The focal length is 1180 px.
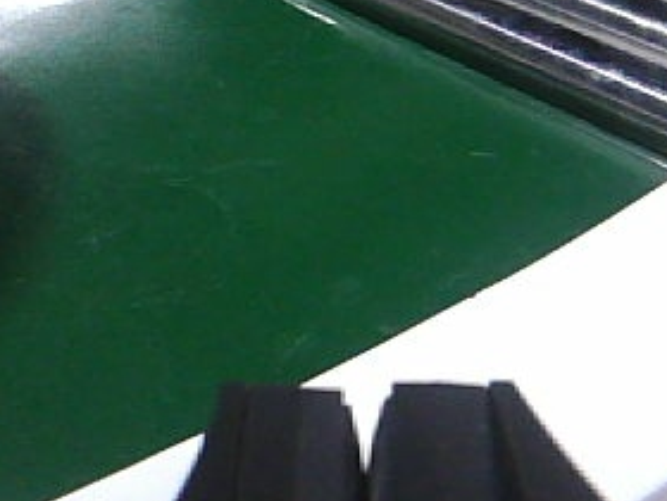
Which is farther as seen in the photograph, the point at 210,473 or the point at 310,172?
the point at 310,172

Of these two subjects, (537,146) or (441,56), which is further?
(441,56)

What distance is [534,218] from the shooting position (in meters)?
0.33

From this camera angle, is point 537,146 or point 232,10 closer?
point 537,146

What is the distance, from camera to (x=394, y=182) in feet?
1.14

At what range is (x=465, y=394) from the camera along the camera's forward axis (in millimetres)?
110

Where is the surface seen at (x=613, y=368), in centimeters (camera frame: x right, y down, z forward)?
(6.1, 2.5, 25.7)

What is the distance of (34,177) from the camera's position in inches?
14.46

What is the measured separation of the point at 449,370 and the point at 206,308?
77mm

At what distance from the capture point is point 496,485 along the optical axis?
0.10 meters

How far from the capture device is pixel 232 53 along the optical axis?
16.32 inches

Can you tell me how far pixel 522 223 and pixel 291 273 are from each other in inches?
2.57

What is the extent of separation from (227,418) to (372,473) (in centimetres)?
1.4

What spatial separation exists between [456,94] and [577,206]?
7.0cm

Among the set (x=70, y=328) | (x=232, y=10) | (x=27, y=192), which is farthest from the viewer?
(x=232, y=10)

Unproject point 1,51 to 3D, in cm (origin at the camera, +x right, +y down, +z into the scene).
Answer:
(-12.2, -7.3, 43.2)

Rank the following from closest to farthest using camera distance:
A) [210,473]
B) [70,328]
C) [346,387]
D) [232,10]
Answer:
[210,473]
[346,387]
[70,328]
[232,10]

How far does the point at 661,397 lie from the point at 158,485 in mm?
105

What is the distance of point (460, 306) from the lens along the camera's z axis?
27.1 cm

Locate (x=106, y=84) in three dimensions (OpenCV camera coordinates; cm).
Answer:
(-7.8, -5.7, 40.7)

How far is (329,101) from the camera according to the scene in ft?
1.26

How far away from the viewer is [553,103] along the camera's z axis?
387 millimetres

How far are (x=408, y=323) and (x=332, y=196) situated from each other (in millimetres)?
59
